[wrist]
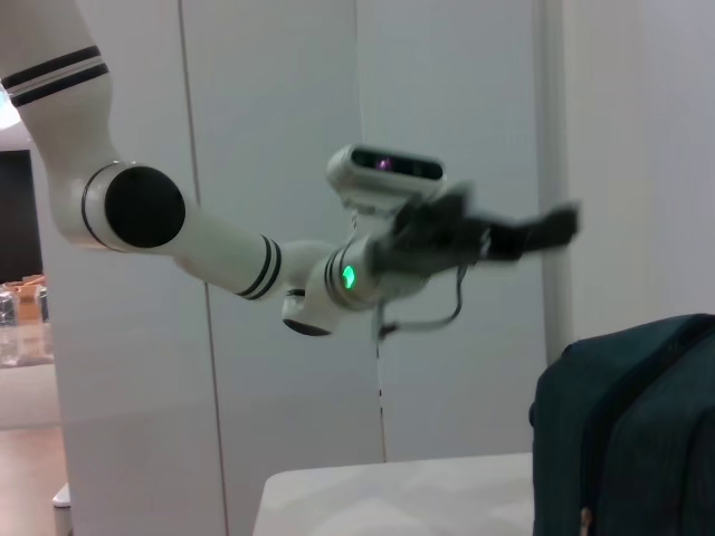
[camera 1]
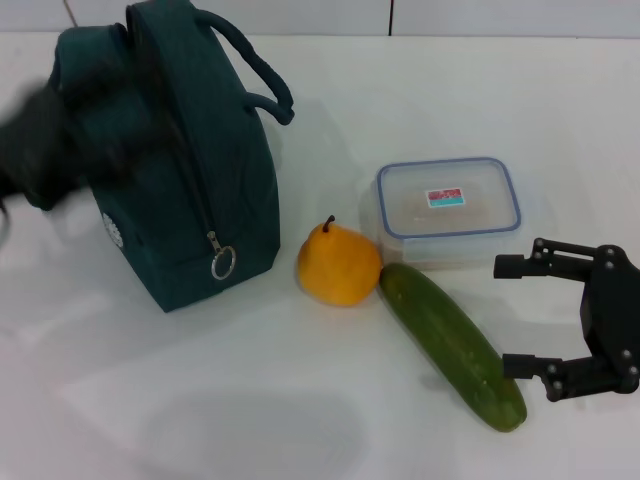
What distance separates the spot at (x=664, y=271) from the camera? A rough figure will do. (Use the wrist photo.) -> 36 inches
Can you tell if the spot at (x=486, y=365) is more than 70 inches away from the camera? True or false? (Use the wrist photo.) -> false
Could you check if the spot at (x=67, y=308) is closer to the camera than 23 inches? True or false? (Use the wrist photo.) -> false
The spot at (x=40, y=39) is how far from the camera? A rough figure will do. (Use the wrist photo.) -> 20 inches
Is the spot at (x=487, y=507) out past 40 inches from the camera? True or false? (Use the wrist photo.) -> false
